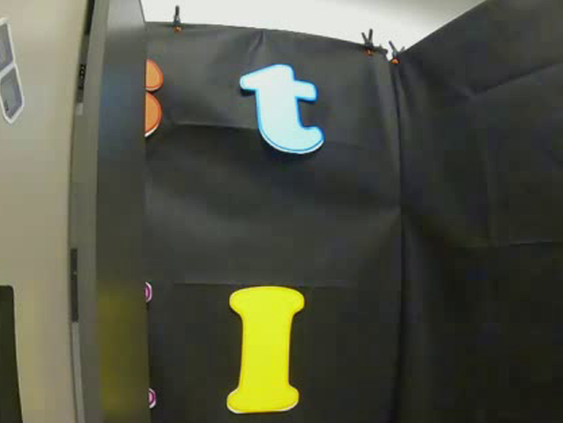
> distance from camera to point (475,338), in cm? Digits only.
83.1
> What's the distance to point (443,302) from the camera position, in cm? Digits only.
93.1
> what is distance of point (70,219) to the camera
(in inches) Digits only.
12.2
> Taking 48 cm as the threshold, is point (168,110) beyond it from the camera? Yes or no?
yes
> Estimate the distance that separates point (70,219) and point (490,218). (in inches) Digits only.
32.8
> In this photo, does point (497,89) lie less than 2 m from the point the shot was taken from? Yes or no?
yes
